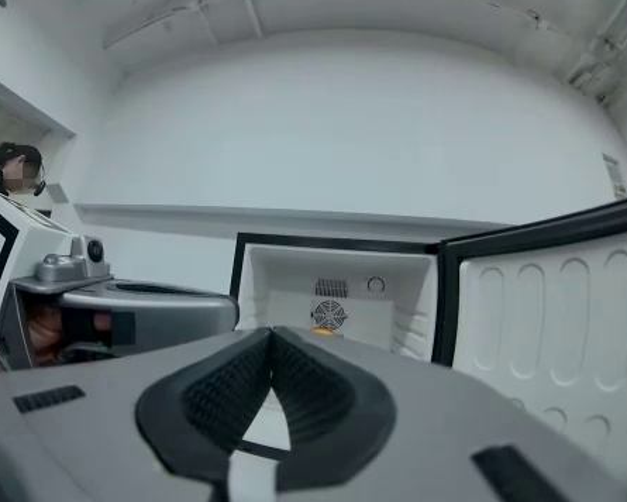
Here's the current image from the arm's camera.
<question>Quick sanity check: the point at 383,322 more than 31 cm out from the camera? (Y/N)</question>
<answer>Y</answer>
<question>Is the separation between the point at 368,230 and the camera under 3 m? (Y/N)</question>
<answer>Y</answer>
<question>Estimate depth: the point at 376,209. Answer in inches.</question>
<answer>It's 42.9 in away.</answer>
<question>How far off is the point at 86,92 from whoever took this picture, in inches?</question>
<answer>42.6 in, roughly.</answer>
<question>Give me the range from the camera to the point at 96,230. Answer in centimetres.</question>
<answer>126.1 cm or so.</answer>
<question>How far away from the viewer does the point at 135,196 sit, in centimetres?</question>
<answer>115.2 cm, roughly.</answer>
